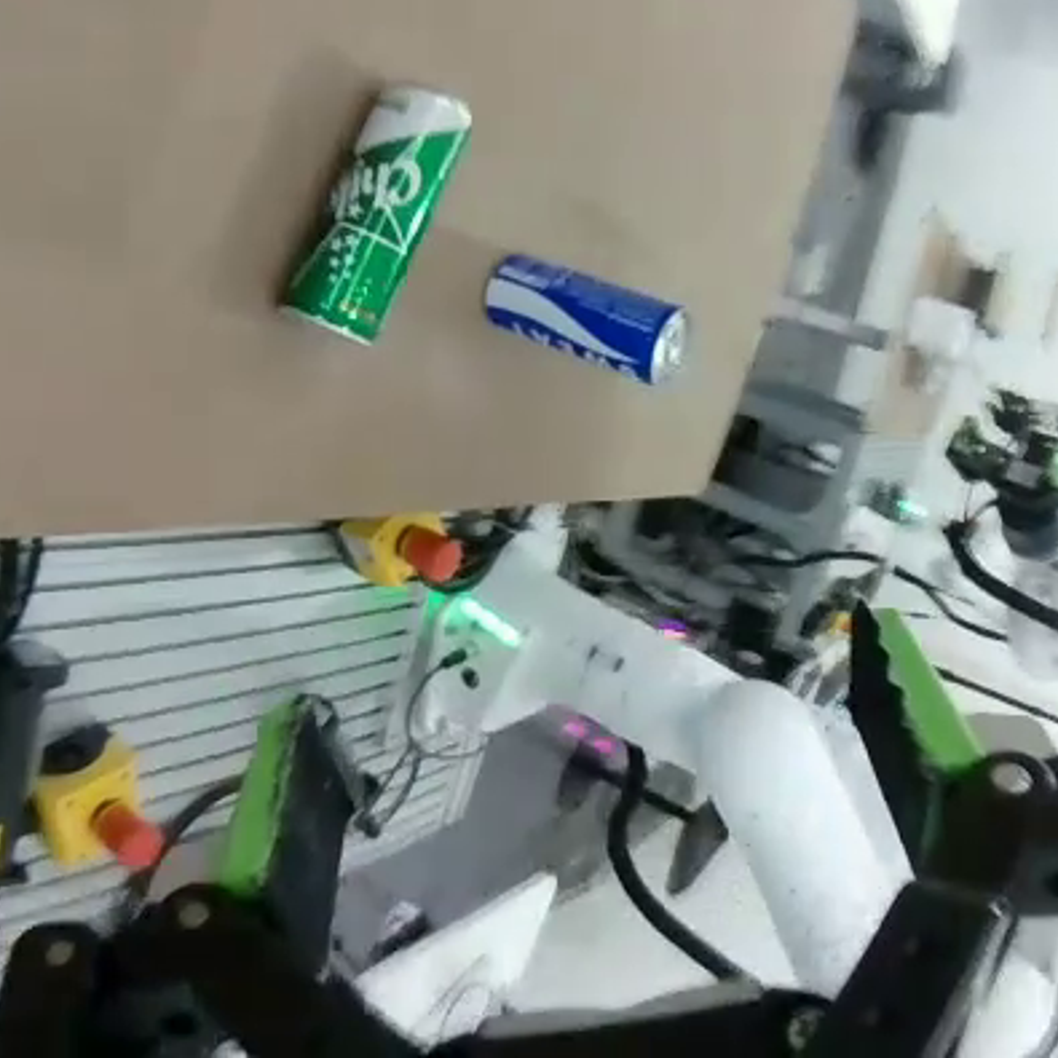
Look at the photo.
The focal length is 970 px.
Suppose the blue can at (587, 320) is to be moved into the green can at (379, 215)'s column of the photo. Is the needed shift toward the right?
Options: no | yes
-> no
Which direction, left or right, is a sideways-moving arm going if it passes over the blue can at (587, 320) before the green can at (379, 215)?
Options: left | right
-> left
